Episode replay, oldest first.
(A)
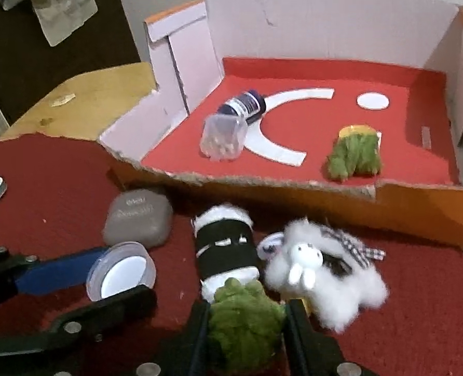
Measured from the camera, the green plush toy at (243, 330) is 9.9cm away.
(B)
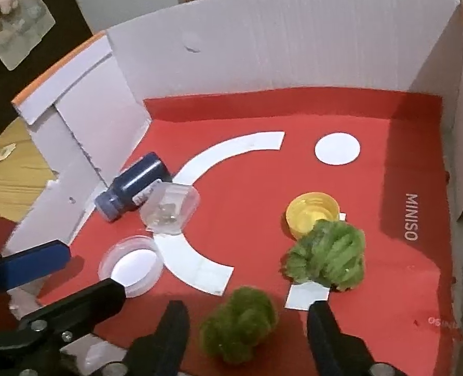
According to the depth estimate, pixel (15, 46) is 98.0cm from the camera.
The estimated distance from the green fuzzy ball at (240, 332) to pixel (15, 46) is 138.3cm.
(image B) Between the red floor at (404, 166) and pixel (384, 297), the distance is 9.4cm.
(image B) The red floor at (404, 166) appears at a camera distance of 18.8cm.
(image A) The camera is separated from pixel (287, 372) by 13.0cm.
